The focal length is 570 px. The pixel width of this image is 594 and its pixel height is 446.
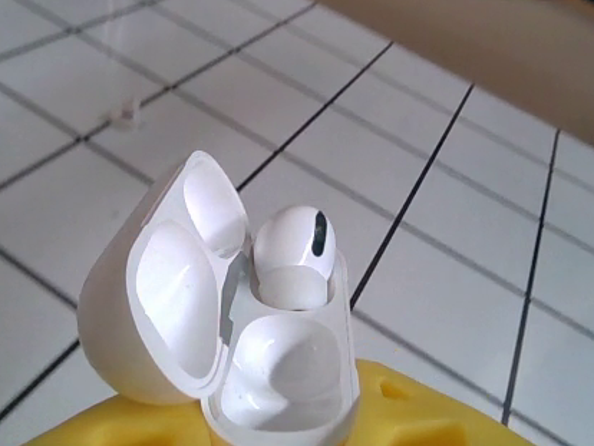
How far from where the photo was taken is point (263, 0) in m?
0.610

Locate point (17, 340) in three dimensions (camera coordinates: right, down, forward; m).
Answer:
(-0.127, 0.054, 0.251)

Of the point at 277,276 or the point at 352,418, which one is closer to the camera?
the point at 352,418

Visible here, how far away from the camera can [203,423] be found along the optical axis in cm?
7.0

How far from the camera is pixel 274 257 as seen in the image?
0.324 ft

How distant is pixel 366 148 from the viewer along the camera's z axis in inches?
18.32

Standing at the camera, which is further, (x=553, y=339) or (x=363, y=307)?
(x=553, y=339)

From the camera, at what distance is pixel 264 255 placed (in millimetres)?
100

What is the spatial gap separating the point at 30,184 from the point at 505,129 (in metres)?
0.449

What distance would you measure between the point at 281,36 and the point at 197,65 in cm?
12.6

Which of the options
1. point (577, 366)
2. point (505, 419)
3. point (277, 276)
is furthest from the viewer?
point (577, 366)

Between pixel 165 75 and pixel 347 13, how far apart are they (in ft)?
1.123

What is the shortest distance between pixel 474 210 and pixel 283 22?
28.5cm

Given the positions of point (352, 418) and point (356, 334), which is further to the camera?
point (356, 334)

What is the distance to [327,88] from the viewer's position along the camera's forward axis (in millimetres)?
516

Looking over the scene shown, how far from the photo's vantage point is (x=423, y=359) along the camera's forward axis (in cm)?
32.9

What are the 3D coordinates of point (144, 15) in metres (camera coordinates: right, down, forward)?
(-0.140, -0.190, 0.500)

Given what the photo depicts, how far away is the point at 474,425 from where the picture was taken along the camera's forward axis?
7.2 centimetres

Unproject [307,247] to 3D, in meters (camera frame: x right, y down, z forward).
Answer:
(0.002, 0.004, 0.101)

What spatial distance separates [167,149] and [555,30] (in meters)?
0.477

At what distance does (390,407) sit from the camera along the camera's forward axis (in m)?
0.075

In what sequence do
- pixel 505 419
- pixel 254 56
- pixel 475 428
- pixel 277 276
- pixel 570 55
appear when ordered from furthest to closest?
1. pixel 570 55
2. pixel 254 56
3. pixel 505 419
4. pixel 277 276
5. pixel 475 428

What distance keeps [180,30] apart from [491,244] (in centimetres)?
32.2
